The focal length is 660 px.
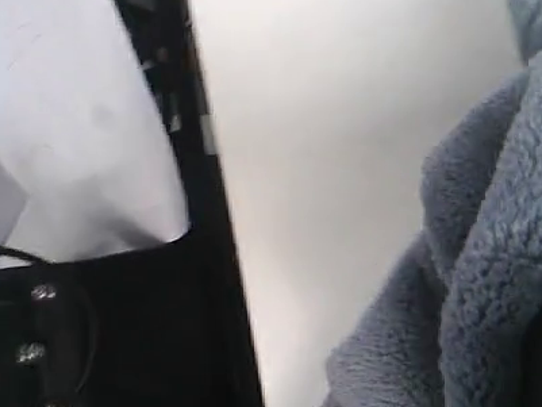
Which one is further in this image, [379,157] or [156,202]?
[156,202]

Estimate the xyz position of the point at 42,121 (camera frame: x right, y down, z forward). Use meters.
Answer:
(-0.136, -0.049, 0.394)

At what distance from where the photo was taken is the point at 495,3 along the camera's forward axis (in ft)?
0.761

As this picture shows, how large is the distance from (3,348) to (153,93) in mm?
171

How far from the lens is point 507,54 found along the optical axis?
22.8 cm

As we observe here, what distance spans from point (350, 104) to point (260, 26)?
5.6 cm

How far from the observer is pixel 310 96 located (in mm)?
264

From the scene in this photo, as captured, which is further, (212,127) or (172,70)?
(172,70)

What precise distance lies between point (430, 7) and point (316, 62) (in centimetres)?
4.7

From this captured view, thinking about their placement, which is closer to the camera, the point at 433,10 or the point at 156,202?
the point at 433,10

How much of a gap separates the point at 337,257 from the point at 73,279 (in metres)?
0.116

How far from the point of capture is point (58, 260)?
0.417 metres

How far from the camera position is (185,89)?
391 millimetres

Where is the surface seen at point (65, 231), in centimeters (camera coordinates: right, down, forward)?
(-12.8, 1.8, 41.1)

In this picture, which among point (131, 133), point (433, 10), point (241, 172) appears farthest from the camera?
point (131, 133)

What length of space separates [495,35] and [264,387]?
0.155m

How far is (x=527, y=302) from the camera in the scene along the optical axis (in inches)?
4.14

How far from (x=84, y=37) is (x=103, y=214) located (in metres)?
0.105

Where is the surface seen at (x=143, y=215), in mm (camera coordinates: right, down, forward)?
(-75, 7, 393)

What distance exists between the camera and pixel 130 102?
1.207 ft

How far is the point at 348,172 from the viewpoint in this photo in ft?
0.832

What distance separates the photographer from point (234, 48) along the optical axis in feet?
0.935

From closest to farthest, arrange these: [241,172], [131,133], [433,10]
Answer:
1. [433,10]
2. [241,172]
3. [131,133]
